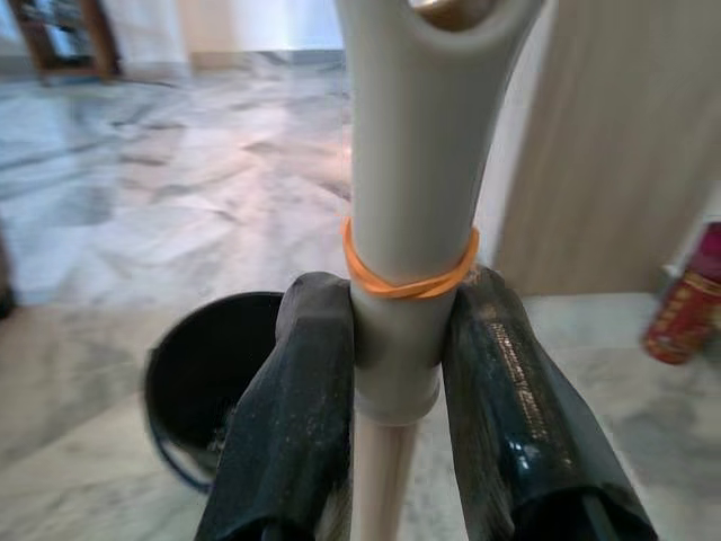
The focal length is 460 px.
The point at (479, 169) lies at roughly 6.8 cm from the camera.
Measured from the camera, the farther of the point at (665, 202) and the point at (398, 400) is the point at (665, 202).
Of the two, the point at (626, 425) and the point at (640, 343), the farther is the point at (640, 343).
The distance from the camera to the point at (624, 152) is 89.0 cm.
The estimated depth of the point at (567, 166) from the camera is 90.3 cm.
The direct distance between the point at (665, 202) and the point at (626, 425) works out to 47.1 cm.
The direct distance between the point at (398, 400) and the point at (624, 152) works out to 96.7 cm.
